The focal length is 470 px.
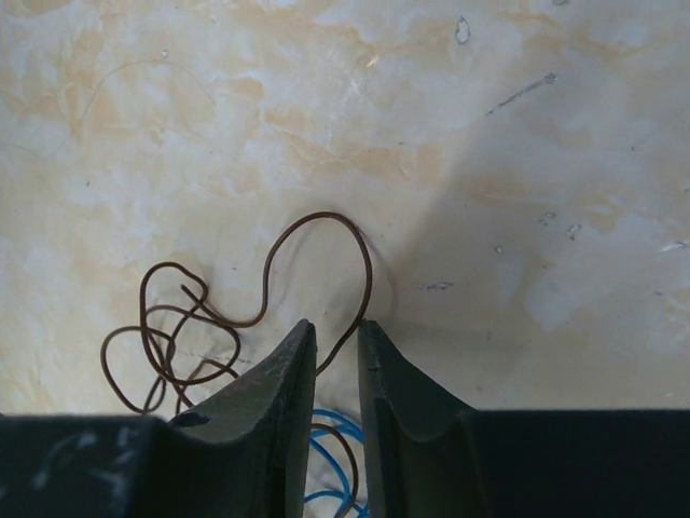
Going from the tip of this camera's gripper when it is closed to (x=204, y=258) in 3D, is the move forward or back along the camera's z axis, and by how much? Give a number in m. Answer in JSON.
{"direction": "forward", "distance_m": 0.027}

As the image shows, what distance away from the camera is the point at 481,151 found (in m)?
0.12

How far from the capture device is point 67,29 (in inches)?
7.02

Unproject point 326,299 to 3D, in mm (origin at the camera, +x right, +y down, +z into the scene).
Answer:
(-6, 14, 157)

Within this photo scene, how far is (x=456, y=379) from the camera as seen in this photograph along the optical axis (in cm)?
14.3

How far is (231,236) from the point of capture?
6.62 inches

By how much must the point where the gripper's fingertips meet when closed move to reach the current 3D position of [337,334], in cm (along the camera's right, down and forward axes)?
(0.0, 0.4, 0.9)

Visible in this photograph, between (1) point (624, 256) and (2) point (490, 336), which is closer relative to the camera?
(1) point (624, 256)

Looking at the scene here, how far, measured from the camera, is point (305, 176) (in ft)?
0.49

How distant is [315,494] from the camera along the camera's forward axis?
17.9 cm

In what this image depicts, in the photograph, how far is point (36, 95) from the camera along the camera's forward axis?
19.5cm

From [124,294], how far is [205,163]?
0.252 feet

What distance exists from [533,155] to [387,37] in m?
0.05

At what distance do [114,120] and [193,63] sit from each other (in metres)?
0.04

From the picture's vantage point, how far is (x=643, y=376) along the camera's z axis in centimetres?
11.9

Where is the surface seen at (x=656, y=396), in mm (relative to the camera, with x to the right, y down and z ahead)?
(81, 36, 119)

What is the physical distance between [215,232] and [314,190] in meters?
0.05

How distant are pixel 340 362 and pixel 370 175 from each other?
65 millimetres

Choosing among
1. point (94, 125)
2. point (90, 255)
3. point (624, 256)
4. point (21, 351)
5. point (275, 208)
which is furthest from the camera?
point (21, 351)

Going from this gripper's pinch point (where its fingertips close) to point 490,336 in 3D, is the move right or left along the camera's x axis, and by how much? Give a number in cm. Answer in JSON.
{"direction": "right", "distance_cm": 4.4}

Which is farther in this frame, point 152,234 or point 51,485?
point 152,234

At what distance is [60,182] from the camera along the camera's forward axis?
203 mm

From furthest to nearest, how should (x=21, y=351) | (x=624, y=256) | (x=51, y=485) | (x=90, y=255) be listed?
(x=21, y=351), (x=90, y=255), (x=624, y=256), (x=51, y=485)

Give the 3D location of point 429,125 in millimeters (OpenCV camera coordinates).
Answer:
(23, -37, 128)

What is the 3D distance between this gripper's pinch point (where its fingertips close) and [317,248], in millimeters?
26

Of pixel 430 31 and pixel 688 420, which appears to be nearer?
pixel 688 420

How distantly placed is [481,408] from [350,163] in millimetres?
83
